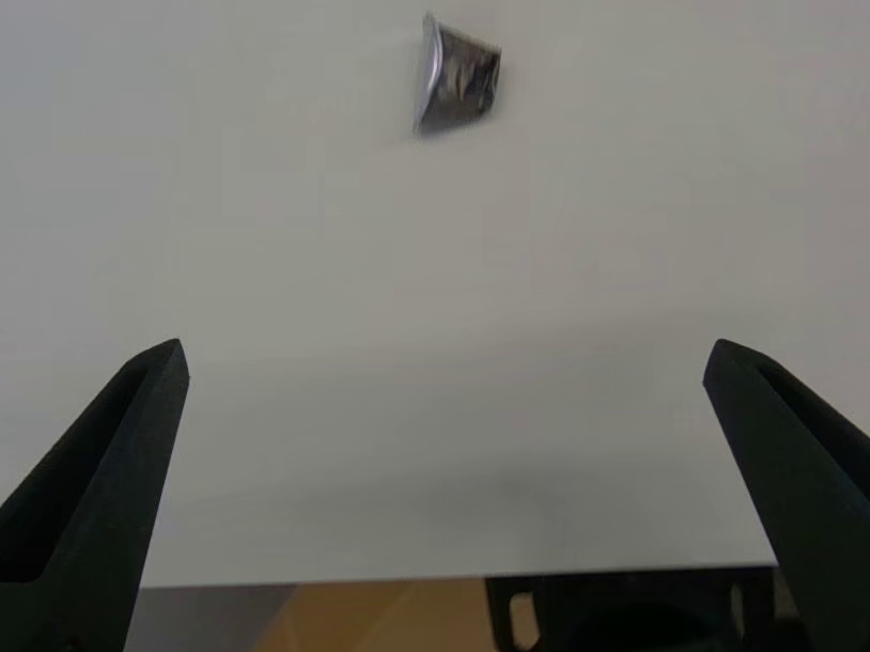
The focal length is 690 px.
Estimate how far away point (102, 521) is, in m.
0.082
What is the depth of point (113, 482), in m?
0.086
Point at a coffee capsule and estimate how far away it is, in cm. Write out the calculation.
Position in the image: (459, 74)
Opposite edges: (418, 74), (497, 82)
Size in the image = √((497 − 418)² + (82 − 74)²) = 79 px
Physical size ≈ 2.6 cm
Depth = focal length × physical size ÷ size in the image = 690 × 2.6 ÷ 79 = 22.7 cm
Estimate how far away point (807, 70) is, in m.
0.215
